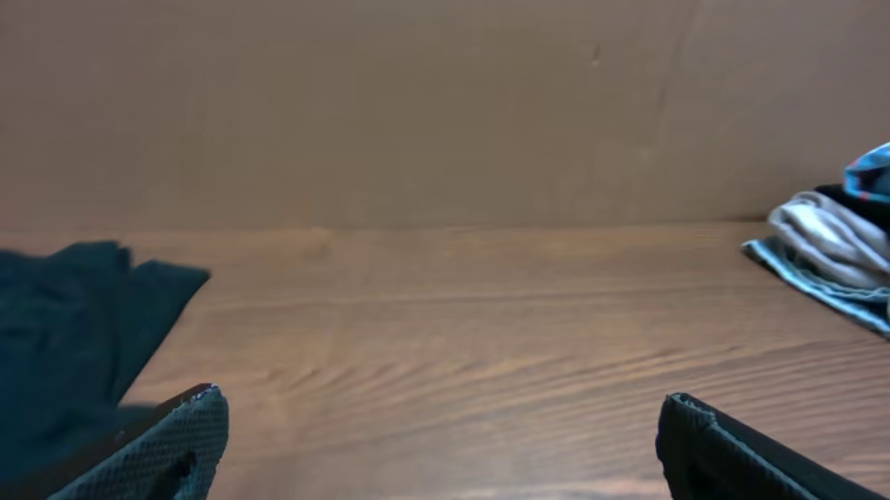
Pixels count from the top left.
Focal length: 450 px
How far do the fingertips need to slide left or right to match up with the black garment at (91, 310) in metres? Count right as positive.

-0.323

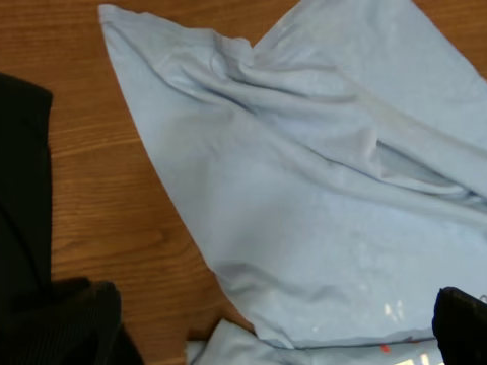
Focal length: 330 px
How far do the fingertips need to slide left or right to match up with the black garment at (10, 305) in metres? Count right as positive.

-0.239

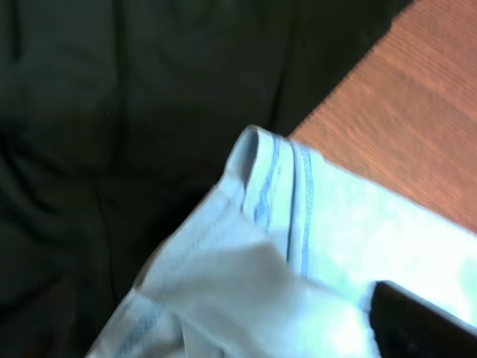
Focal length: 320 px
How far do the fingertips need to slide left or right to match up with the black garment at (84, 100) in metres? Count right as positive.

-0.070

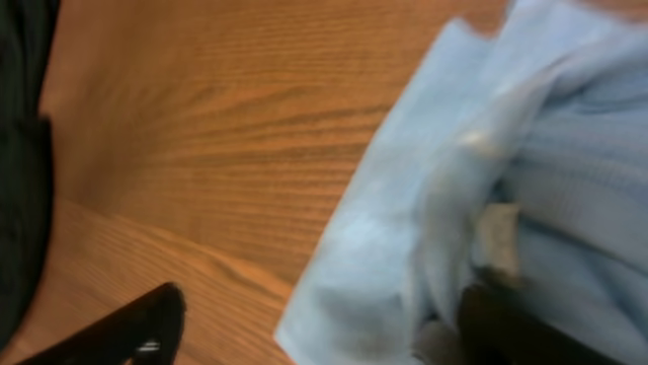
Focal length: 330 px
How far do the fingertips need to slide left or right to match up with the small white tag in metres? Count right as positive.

0.077

